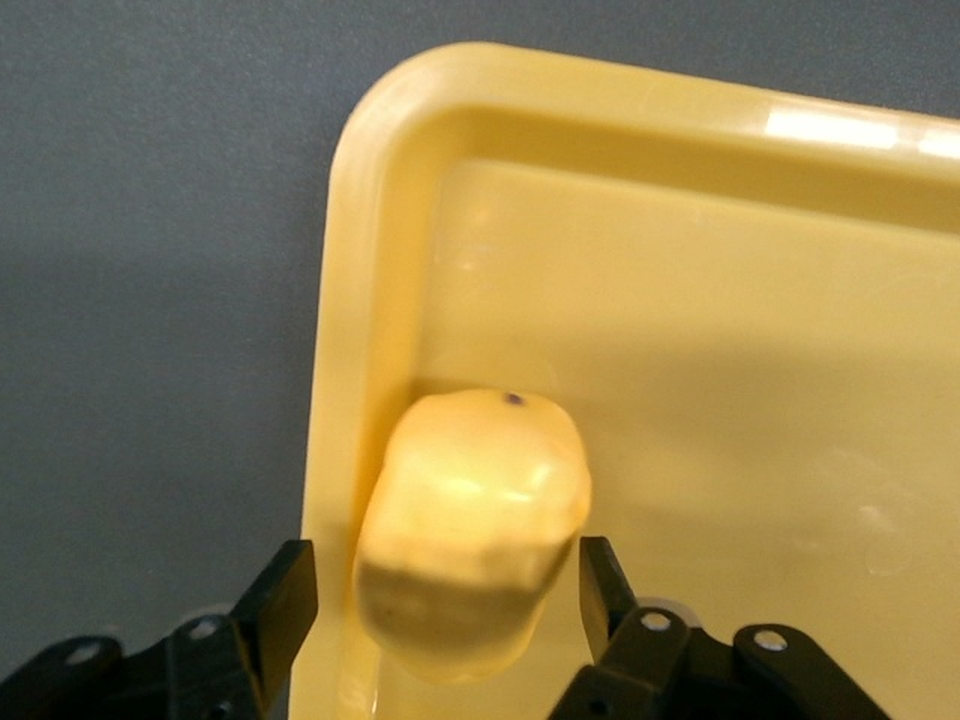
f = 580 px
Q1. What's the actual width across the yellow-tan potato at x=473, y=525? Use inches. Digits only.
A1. 2.3

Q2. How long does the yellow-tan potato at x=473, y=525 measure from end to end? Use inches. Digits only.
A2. 3.5

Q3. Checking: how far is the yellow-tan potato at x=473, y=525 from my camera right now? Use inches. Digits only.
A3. 6.1

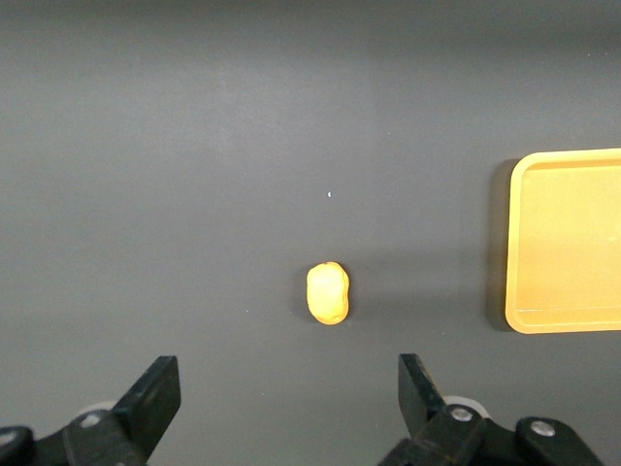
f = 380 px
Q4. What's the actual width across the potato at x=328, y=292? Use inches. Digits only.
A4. 2.5

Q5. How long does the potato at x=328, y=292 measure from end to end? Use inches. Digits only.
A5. 3.8

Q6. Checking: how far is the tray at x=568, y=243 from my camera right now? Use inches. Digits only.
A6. 21.8

